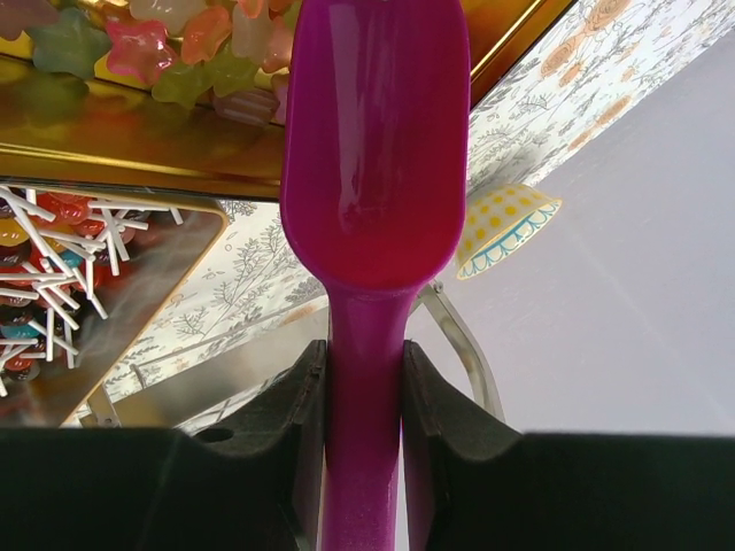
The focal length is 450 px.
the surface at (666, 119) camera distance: 48.7 cm.
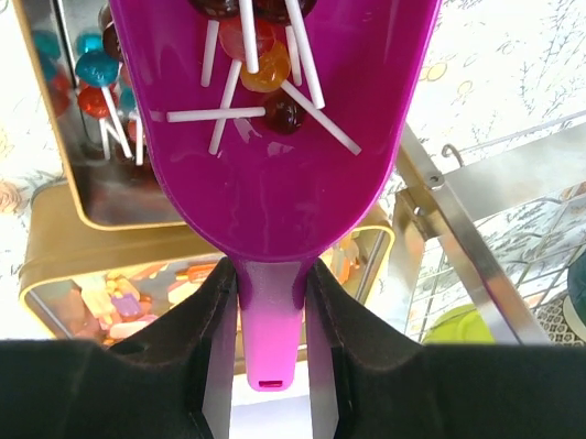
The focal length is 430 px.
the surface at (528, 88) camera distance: 24.4 cm.
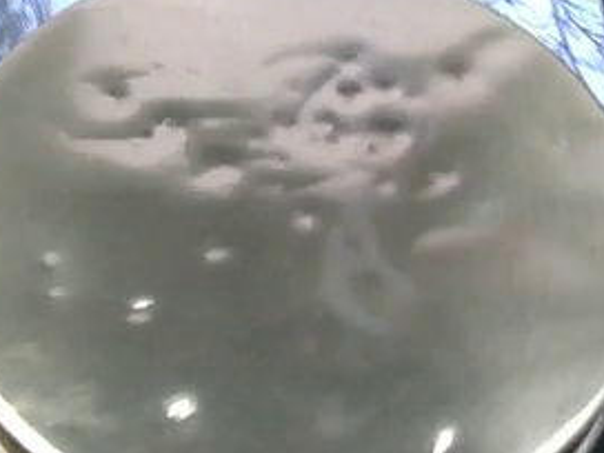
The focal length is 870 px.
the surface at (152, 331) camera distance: 8.7 cm.
